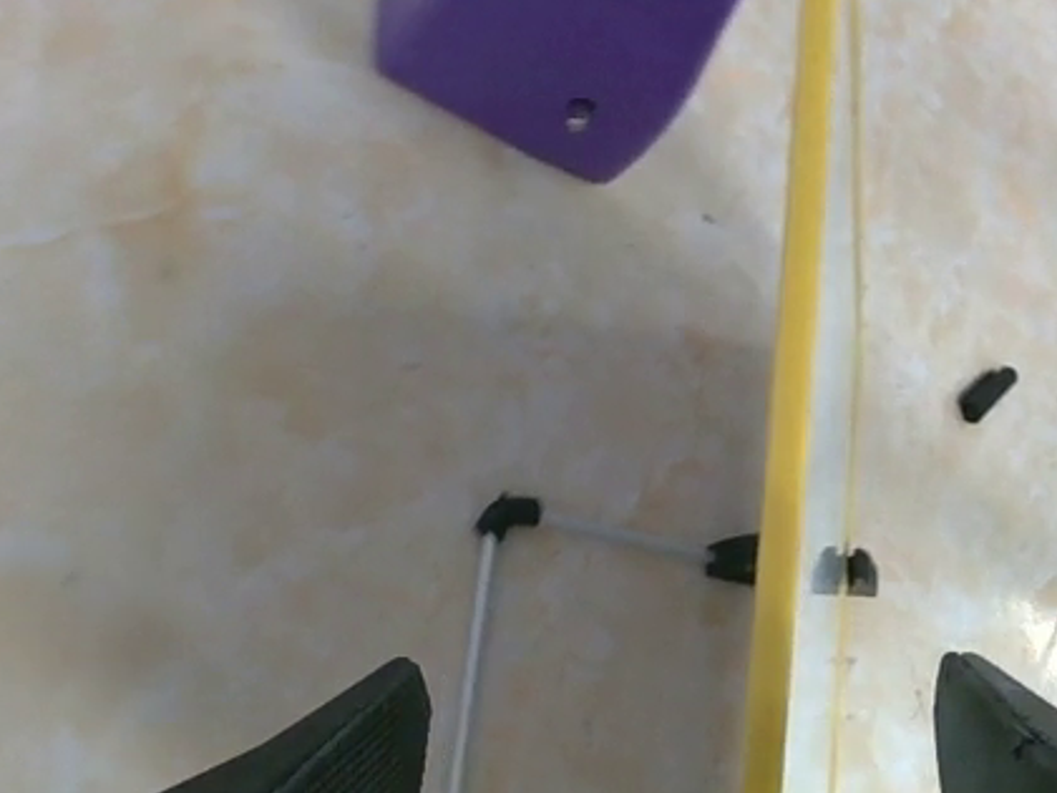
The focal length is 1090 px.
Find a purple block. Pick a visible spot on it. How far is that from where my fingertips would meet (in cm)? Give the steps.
Where the fingertips would meet: at (682, 683), depth ~ 14.9 cm
Purple block: at (549, 31), depth ~ 36.3 cm
Ahead = object depth - fingertip depth = 36.3 - 14.9 = 21.4 cm
Right of the fingertips ~ -4.4 cm
Down from the fingertips ~ -19.0 cm
Distance = sqrt(ahead**2 + right**2 + down**2) = sqrt(21.4**2 + (-4.4)**2 + (-19.0)**2) = 29.0 cm
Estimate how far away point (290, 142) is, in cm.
37.2
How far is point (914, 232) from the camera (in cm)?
54.2
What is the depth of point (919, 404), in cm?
52.6
